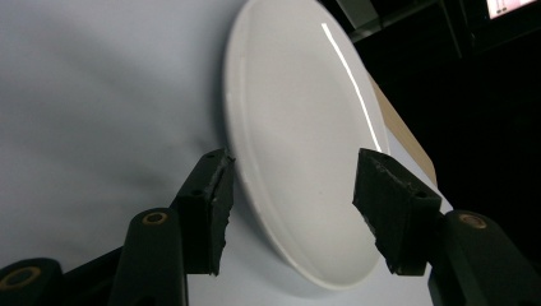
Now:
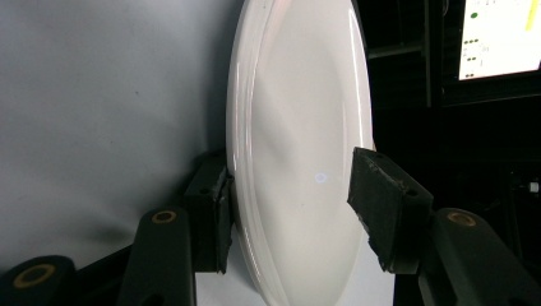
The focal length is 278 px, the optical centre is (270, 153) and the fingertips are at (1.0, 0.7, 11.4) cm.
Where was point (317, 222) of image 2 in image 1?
[342, 202]
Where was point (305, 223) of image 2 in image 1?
[330, 206]
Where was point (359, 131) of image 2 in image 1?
[368, 124]
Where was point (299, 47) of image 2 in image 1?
[288, 63]
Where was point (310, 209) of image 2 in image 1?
[332, 193]
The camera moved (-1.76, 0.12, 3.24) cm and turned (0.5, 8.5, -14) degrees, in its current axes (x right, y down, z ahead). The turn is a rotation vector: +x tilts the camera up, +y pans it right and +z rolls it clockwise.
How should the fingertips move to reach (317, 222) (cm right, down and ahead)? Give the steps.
Match in image 1: (342, 202)
Lens distortion: small
Corrected for the turn = (342, 202) rotated by (-0.5, -8.5, 14) degrees = (286, 214)
Parallax in x = 286 − 317 = -31 px
Pixels from centre = 286 − 270 = 16 px
Depth = (focal length × move right − pixels from centre × move ahead) ÷ parallax = (278 × (-1.76) − 16 × 3.24) ÷ (-31) = (-489.28 − 51.84) ÷ (-31) = -541.12 ÷ (-31) = 17.5 cm
Right of the camera = (x − centre x) × depth ÷ focal length = (317 − 270) × 17.5 ÷ 278 = 3.0 cm
Down from the camera = (y − centre y) × depth ÷ focal length = (222 − 153) × 17.5 ÷ 278 = 4.3 cm
From the fingertips = (right, down, depth) − fingertips = (3.0, 4.3, 17.5) − (1.0, 0.7, 11.4) = (2.0, 3.6, 6.1) cm
Between the fingers? no
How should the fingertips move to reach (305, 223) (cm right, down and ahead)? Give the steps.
Match in image 1: (330, 206)
Lens distortion: small
Corrected for the turn = (330, 206) rotated by (-0.5, -8.5, 14) degrees = (274, 215)
Parallax in x = 274 − 305 = -31 px
Pixels from centre = 274 − 270 = 4 px
Depth = (focal length × move right − pixels from centre × move ahead) ÷ parallax = (278 × (-1.76) − 4 × 3.24) ÷ (-31) = (-489.28 − 12.96) ÷ (-31) = -502.24 ÷ (-31) = 16.2 cm
Right of the camera = (x − centre x) × depth ÷ focal length = (305 − 270) × 16.2 ÷ 278 = 2.0 cm
Down from the camera = (y − centre y) × depth ÷ focal length = (223 − 153) × 16.2 ÷ 278 = 4.1 cm
From the fingertips = (right, down, depth) − fingertips = (2.0, 4.1, 16.2) − (1.0, 0.7, 11.4) = (1.0, 3.4, 4.8) cm
Between the fingers? no
